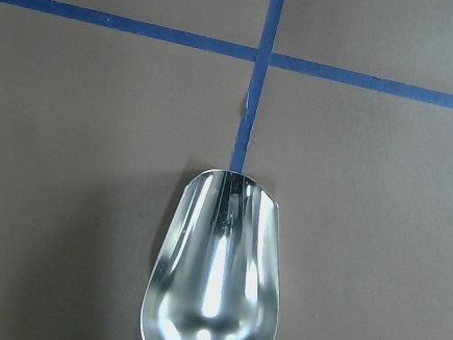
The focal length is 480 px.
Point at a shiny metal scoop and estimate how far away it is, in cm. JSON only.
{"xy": [210, 302], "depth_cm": 34.4}
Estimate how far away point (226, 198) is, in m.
0.352
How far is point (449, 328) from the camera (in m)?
0.377
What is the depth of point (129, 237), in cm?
36.5
